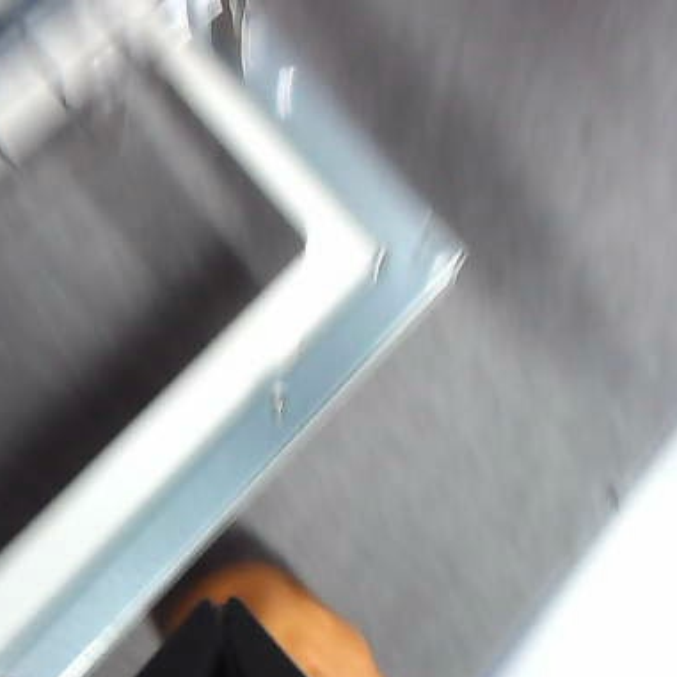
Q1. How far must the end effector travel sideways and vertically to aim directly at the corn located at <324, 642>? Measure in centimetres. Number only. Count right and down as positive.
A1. [+3.5, +9.7]

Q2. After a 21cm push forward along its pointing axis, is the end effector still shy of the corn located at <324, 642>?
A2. nope

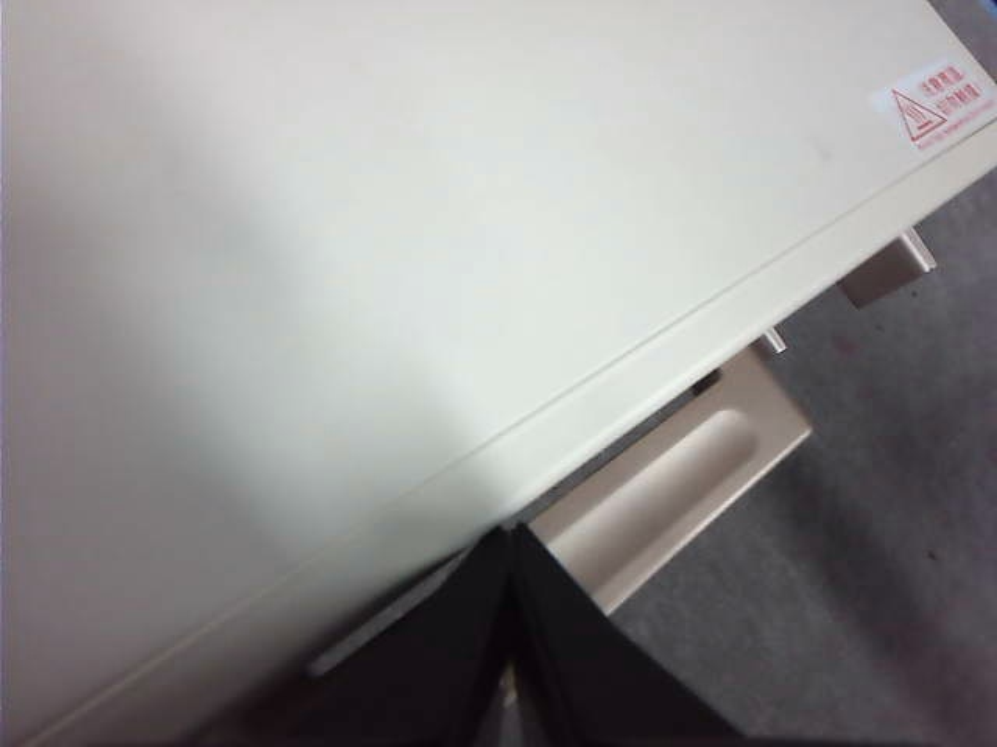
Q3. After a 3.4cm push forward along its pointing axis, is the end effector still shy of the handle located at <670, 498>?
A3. nope

